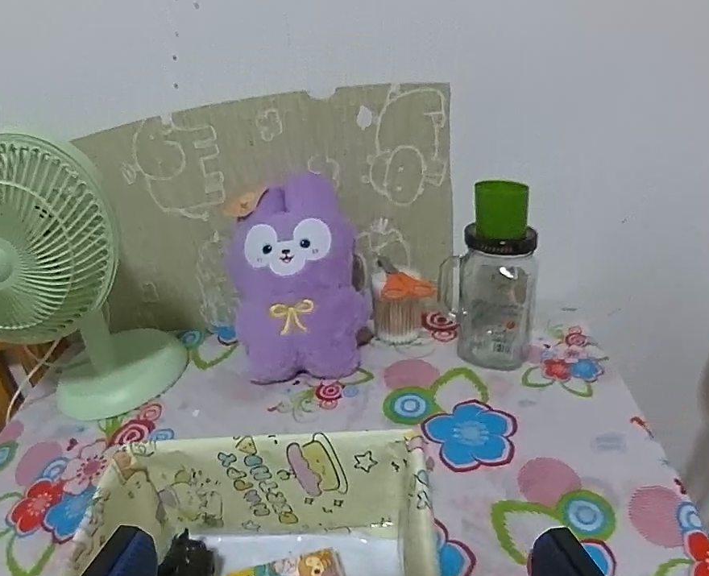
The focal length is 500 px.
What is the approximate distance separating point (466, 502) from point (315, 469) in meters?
0.131

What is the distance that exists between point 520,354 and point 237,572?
0.347 m

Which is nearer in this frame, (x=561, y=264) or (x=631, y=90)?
(x=631, y=90)

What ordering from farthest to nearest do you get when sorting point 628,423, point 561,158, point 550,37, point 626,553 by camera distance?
1. point 561,158
2. point 550,37
3. point 628,423
4. point 626,553

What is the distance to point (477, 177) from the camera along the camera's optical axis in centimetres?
56.5

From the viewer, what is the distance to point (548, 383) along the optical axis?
46.8 centimetres

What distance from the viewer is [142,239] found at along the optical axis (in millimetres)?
596

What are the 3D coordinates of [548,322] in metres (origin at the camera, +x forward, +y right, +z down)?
(0.579, 0.238, 0.035)

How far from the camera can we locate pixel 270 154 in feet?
1.828

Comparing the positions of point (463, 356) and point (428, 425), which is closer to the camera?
point (428, 425)

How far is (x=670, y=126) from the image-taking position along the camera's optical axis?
0.519 meters

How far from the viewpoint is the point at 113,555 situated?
3.28 inches

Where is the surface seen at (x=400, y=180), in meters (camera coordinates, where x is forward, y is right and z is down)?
(0.569, 0.052, -0.127)

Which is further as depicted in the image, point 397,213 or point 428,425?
point 397,213

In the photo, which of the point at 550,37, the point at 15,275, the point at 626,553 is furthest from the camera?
the point at 550,37

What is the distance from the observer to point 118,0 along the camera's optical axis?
18.40 inches

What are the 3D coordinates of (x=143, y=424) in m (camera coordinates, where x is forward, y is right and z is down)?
(0.463, -0.218, 0.133)

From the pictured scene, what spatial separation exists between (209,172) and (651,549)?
0.579 metres

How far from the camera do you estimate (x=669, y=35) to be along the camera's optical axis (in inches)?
18.45

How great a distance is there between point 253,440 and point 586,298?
1.669 feet

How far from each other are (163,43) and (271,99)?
0.480 feet

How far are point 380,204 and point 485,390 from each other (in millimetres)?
247

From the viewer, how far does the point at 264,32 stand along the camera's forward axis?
497 mm
